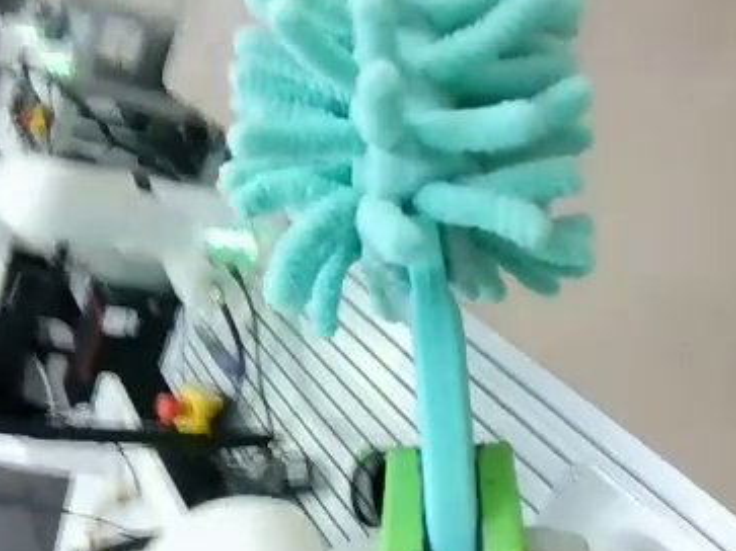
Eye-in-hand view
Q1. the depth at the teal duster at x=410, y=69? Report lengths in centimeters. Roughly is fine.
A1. 12 centimeters

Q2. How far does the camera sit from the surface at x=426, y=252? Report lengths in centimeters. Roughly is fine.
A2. 13 centimeters

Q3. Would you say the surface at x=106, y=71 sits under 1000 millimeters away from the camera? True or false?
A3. False

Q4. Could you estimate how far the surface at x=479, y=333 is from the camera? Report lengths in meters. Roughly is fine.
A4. 0.70 meters

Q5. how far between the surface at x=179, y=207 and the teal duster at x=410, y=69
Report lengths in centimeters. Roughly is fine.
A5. 94 centimeters

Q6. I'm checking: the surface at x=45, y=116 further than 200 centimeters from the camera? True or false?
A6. True

